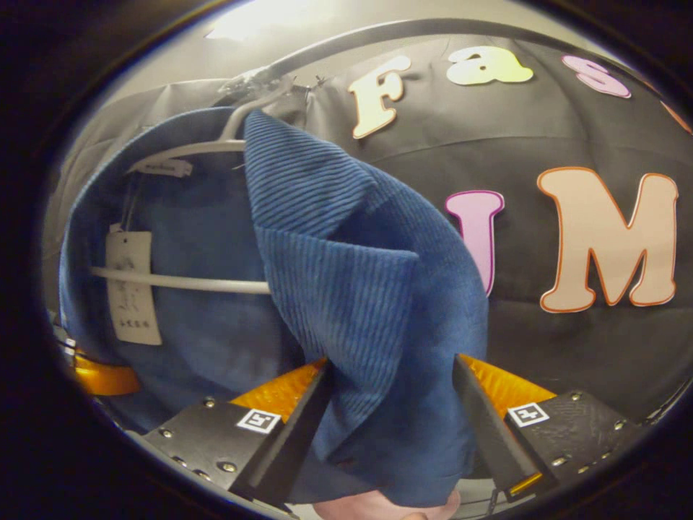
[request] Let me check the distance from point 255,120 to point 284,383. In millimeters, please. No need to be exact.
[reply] 159
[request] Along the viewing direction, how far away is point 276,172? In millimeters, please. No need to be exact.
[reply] 99
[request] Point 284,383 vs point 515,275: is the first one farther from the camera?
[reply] No.
